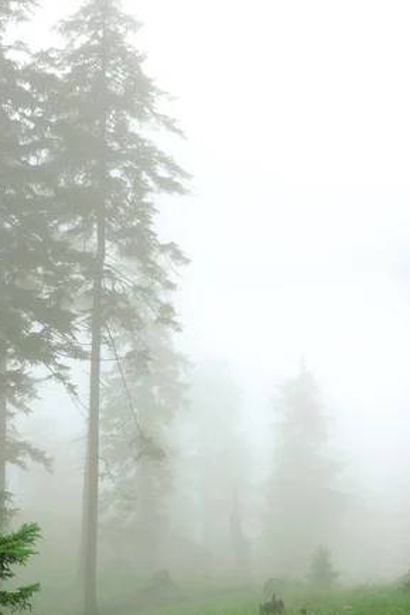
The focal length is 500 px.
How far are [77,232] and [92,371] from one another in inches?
183

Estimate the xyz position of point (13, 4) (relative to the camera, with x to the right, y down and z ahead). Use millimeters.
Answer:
(-6048, -9491, 16670)

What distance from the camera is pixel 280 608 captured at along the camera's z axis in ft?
32.7

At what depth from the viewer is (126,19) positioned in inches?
718

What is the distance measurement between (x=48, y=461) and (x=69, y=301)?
6976 mm

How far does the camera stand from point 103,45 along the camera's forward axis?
691 inches

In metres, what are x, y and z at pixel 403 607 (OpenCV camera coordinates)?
(3.83, 5.79, 9.29)

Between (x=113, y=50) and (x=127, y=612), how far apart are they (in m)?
19.8

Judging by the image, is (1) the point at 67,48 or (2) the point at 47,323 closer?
(2) the point at 47,323

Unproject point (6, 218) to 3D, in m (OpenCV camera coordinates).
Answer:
(-5.79, -2.56, 14.90)

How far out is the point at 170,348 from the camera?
32419mm

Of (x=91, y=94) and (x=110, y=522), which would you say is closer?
(x=91, y=94)

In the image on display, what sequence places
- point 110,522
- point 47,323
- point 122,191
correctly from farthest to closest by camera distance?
point 110,522 > point 122,191 > point 47,323

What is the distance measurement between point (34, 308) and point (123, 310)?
3.62 meters

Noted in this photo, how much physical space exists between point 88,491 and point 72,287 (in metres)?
6.70

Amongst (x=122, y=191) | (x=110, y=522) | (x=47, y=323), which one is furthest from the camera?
(x=110, y=522)

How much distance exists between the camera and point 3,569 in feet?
14.3

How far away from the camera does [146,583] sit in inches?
885

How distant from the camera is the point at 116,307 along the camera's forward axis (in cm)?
1754

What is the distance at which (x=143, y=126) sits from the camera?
19689 mm

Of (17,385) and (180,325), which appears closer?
(17,385)

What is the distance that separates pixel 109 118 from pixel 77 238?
194 inches

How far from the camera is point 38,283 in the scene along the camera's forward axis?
21013 mm
